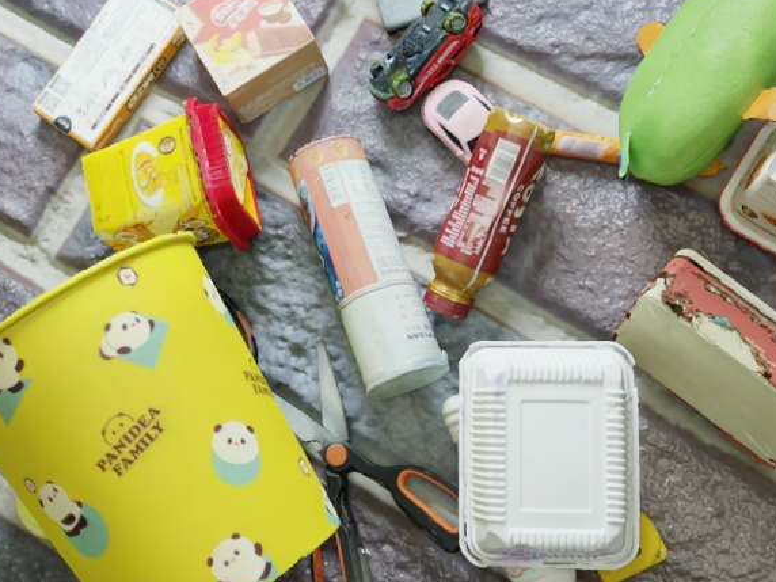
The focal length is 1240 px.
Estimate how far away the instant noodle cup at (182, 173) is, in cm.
105.3
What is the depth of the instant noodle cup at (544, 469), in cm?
93.3
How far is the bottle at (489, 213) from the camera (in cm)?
102.7
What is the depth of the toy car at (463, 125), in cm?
106.8
